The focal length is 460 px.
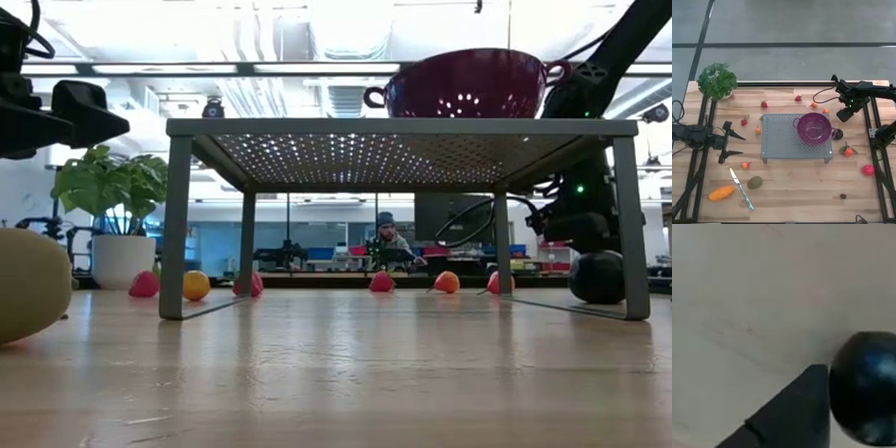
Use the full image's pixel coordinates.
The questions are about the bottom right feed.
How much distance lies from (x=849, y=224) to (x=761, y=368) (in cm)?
4.1

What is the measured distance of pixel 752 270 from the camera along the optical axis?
0.104 meters

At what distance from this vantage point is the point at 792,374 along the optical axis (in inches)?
4.61

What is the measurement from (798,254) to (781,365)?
2.9 cm

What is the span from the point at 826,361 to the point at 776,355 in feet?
0.041

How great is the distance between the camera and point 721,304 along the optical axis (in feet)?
0.354

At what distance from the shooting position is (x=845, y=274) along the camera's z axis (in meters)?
0.105

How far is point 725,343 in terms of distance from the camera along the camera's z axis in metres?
0.113

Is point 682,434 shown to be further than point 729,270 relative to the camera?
Yes

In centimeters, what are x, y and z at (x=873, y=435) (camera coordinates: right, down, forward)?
(2.0, 2.2, 10.3)

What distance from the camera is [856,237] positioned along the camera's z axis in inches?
3.99

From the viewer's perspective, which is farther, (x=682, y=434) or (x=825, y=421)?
(x=682, y=434)

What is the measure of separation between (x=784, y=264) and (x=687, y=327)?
0.088 feet

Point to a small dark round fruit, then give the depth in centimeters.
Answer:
[880,387], 9.9 centimeters

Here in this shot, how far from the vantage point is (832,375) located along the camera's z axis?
0.106 m

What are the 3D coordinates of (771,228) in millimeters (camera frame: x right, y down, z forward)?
(-2, -23, 100)

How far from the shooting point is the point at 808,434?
0.245 ft
